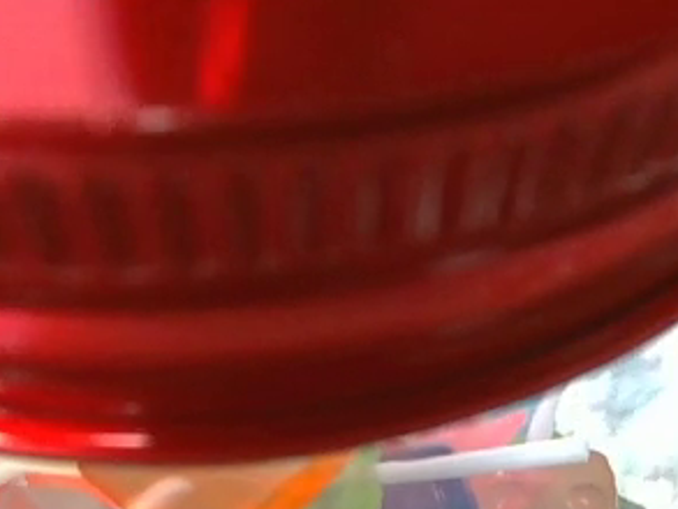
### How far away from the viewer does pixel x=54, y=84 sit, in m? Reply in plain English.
From the lens, pixel x=54, y=84 is about 0.042 meters away.

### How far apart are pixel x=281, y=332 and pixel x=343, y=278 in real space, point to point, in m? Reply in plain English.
The actual distance between pixel x=281, y=332 and pixel x=343, y=278 is close to 0.004 meters.

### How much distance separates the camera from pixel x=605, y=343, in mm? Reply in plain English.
Pixel x=605, y=343 lies at roughly 53 millimeters from the camera.

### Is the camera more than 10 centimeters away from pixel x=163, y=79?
no

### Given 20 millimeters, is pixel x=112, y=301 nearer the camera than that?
no

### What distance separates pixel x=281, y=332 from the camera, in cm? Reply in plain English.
Pixel x=281, y=332 is at a depth of 4.7 centimeters.

